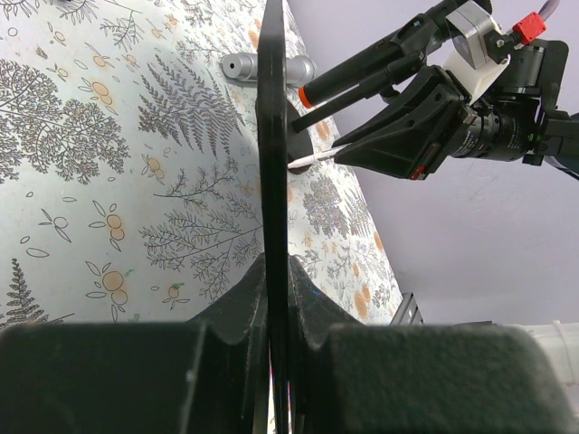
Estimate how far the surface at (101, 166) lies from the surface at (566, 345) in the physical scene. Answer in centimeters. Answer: 47.7 centimeters
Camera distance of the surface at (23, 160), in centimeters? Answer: 18.0 centimeters
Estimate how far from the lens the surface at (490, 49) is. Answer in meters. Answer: 0.294 meters
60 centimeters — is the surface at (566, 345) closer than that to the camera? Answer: yes
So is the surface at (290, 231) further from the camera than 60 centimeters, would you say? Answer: no
